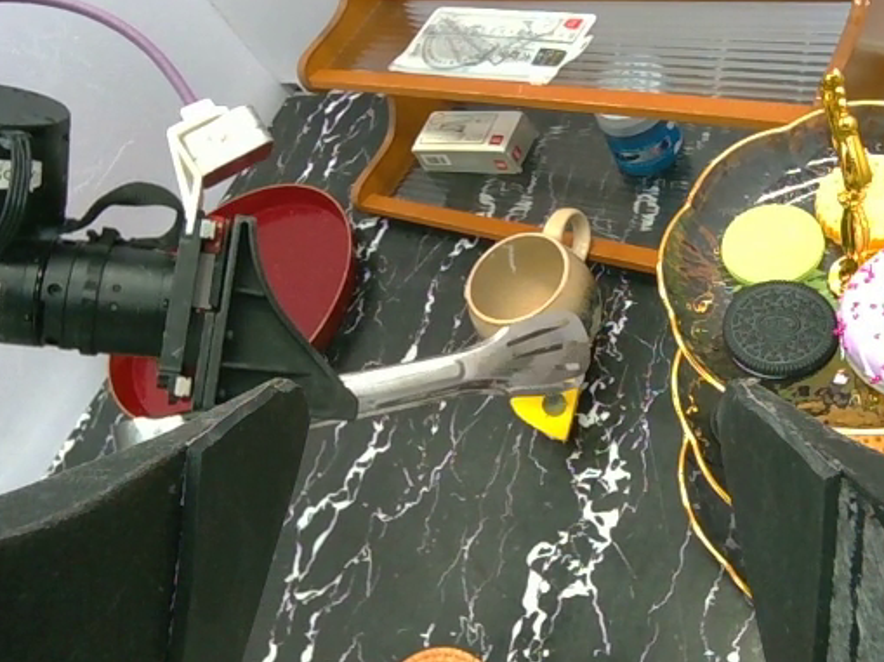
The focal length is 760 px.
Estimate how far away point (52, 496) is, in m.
0.085
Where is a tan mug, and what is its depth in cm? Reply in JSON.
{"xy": [532, 278], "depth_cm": 60.1}
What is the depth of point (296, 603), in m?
0.586
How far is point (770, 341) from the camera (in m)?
0.299
